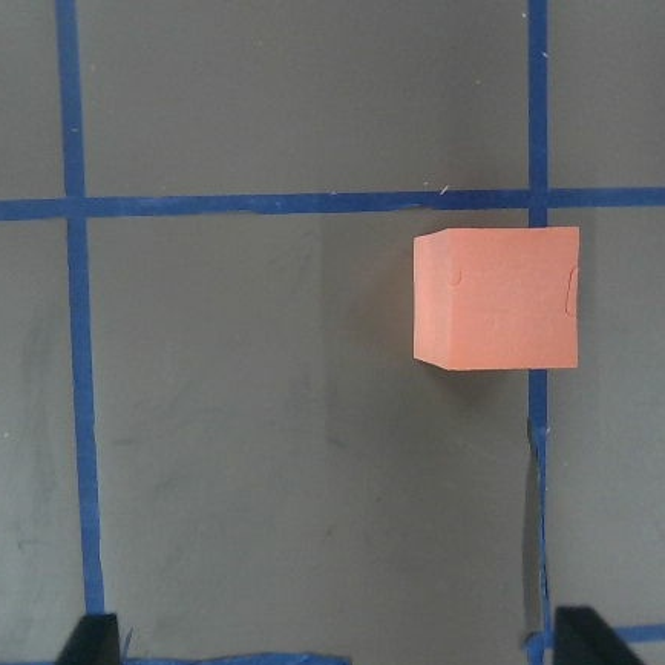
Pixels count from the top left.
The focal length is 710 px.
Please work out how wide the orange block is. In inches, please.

About 2.9 in.

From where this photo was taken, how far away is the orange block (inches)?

12.1 in from the camera.

